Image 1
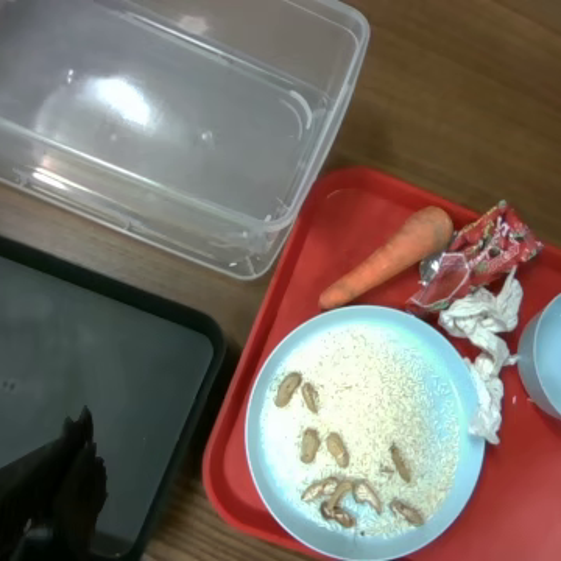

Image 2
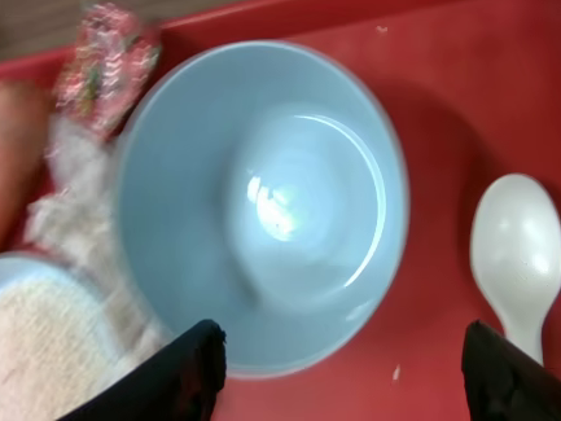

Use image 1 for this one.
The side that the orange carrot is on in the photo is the right.
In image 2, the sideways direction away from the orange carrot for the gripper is right.
